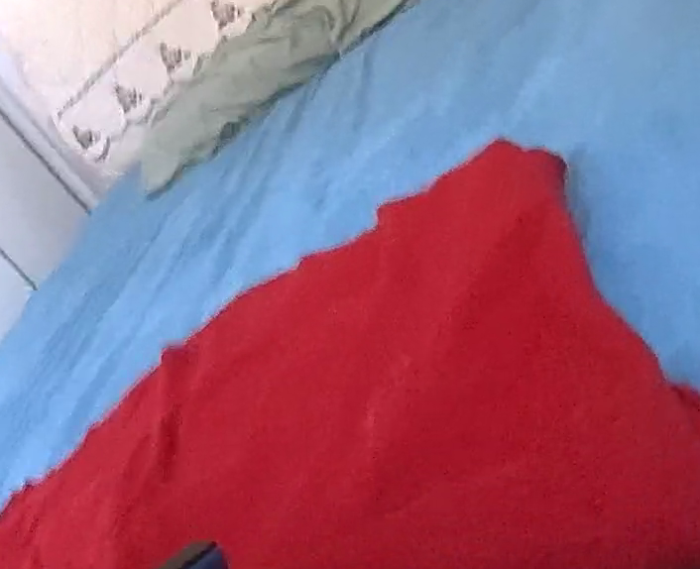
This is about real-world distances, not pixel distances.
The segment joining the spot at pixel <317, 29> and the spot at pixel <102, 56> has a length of 0.72 m.
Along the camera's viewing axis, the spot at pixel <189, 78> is 1.24 m out.
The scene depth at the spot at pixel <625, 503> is 0.11 m.
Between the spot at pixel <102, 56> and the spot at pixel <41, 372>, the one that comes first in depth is the spot at pixel <41, 372>.
